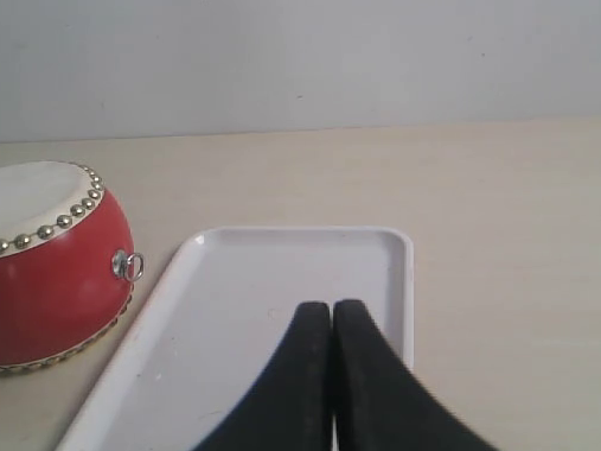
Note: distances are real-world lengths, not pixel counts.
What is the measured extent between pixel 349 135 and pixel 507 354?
0.349 metres

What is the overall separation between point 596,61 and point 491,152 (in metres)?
0.150

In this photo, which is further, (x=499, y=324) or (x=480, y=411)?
(x=499, y=324)

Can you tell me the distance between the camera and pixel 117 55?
647 millimetres

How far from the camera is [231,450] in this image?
0.071m

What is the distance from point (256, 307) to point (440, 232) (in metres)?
0.168

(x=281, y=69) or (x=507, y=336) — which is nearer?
(x=507, y=336)

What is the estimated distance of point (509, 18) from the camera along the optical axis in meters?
0.577

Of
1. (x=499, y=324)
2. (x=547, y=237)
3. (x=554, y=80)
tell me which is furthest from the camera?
(x=554, y=80)

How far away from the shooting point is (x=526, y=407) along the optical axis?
338mm

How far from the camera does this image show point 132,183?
614 millimetres

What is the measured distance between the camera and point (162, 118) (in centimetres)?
69.4

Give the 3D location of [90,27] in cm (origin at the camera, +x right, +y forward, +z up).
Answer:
(-22.7, 63.0, 21.4)

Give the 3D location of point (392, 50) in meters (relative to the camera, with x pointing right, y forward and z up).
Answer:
(0.099, 0.612, 0.188)

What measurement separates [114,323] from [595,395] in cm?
31.8

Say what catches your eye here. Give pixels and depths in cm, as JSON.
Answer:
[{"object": "tray", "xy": [242, 311], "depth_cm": 42.8}]

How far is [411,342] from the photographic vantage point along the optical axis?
0.375 metres

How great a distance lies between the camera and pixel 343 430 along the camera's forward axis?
9.7 cm
